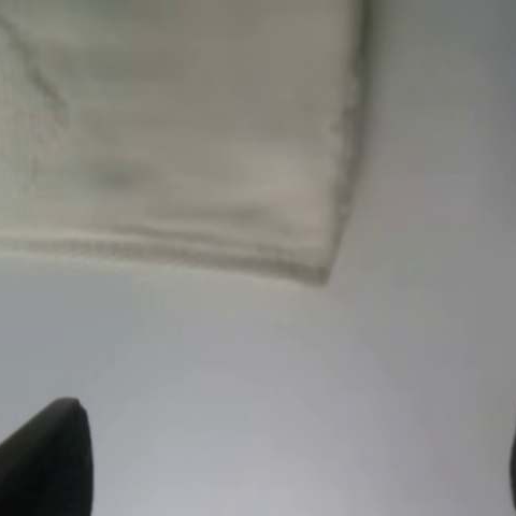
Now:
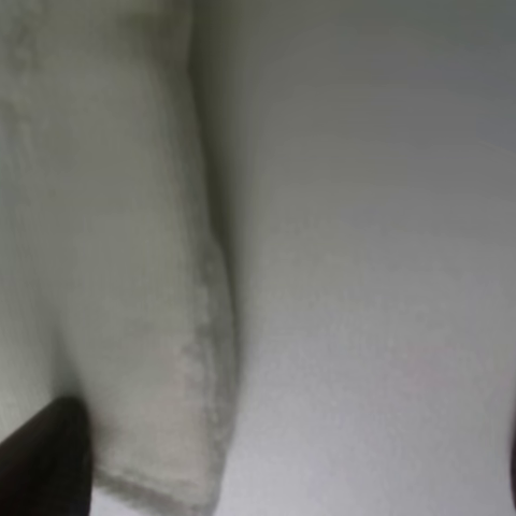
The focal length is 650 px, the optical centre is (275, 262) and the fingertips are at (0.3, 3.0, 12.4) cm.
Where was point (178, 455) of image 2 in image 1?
[314, 224]
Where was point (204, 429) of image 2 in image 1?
[335, 201]
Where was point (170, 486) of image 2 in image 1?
[302, 255]
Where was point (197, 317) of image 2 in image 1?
[345, 101]
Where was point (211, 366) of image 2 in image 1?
[349, 142]
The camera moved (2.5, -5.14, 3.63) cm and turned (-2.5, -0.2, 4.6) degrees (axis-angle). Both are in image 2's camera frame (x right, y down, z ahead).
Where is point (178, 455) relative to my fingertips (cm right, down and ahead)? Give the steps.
Match in image 1: (314, 224)
Lens distortion: small
With the camera's turn undone = (314, 224) rotated by (2.5, 0.2, -4.6) degrees = (312, 192)
Shift in y = 192 − 455 = -263 px
Pixels from centre = 192 − 262 = -70 px
Depth = (focal length × move down − pixels from centre × move ahead) ÷ shift = (650 × (-5.14) − (-70) × 3.63) ÷ (-263) = (-3341 − (-254.1)) ÷ (-263) = -3086.9 ÷ (-263) = 11.7 cm
Right of the camera = (x − centre x) × depth ÷ focal length = (178 − 275) × 11.7 ÷ 650 = -1.7 cm
Down from the camera = (y − centre y) × depth ÷ focal length = (455 − 262) × 11.7 ÷ 650 = 3.5 cm
Offset = (right, down, depth) − fingertips = (-1.7, 3.5, 11.7) − (0.3, 3.0, 12.4) = (-2.0, 0.5, -0.7) cm
Between the fingers? maybe
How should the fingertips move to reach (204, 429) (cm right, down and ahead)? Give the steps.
Match in image 1: (335, 201)
Lens distortion: small
With the camera's turn undone = (335, 201) rotated by (2.5, 0.2, -4.6) degrees = (331, 168)
Shift in y = 168 − 429 = -261 px
Pixels from centre = 168 − 262 = -94 px
Depth = (focal length × move down − pixels from centre × move ahead) ÷ shift = (650 × (-5.14) − (-94) × 3.63) ÷ (-261) = (-3341 − (-341.22)) ÷ (-261) = -2999.78 ÷ (-261) = 11.5 cm
Right of the camera = (x − centre x) × depth ÷ focal length = (204 − 275) × 11.5 ÷ 650 = -1.3 cm
Down from the camera = (y − centre y) × depth ÷ focal length = (429 − 262) × 11.5 ÷ 650 = 3.0 cm
Offset = (right, down, depth) − fingertips = (-1.3, 3.0, 11.5) − (0.3, 3.0, 12.4) = (-1.6, 0.0, -0.9) cm
Between the fingers? yes
